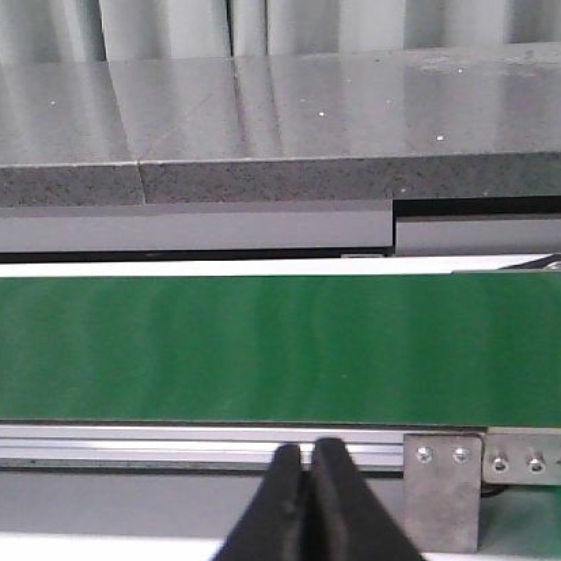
Prompt: How wide does the metal bracket at (442, 461) measure?
(A) 0.018m (B) 0.033m
Response: B

Prompt: what is distance of the metal bracket at (442, 461) to the camera
(A) 0.141m (B) 0.287m (C) 0.201m
Response: B

